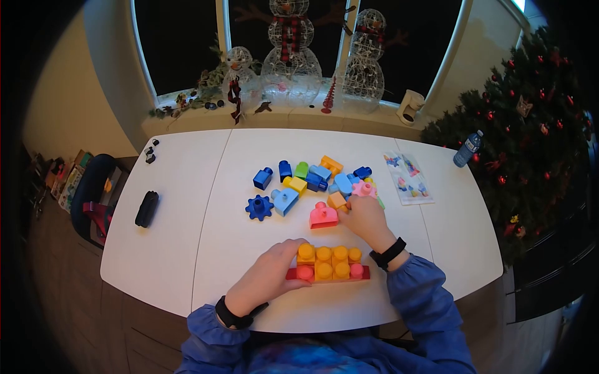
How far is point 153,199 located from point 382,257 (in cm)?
58.6

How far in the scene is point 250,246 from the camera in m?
0.403

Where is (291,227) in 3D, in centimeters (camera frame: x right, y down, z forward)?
(-4.0, 8.5, 44.0)

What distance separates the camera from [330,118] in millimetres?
1261

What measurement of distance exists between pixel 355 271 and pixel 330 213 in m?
0.147

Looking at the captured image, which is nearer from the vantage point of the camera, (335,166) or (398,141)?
(335,166)

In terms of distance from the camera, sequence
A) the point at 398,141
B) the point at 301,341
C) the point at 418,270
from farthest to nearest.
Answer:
1. the point at 398,141
2. the point at 301,341
3. the point at 418,270

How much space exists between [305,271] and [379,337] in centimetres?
49.6

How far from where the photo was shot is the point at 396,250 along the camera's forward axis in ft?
1.042

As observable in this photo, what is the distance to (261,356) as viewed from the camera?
1.031 feet

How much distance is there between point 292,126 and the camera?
1310mm

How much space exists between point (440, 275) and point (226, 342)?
0.391 meters

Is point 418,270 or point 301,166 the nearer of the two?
point 418,270

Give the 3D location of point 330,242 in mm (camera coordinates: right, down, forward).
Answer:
(49, 119, 431)

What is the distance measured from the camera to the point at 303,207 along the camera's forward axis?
18.24 inches

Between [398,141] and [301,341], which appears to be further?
[398,141]

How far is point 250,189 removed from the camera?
478 mm

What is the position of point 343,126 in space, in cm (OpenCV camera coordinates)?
(25.4, -46.9, 132.4)

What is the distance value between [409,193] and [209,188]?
0.573 metres

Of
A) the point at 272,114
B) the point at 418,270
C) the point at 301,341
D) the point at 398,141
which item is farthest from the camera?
the point at 272,114

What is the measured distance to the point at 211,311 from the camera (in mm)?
260

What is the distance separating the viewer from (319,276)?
1.031 ft

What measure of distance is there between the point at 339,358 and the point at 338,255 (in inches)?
9.35
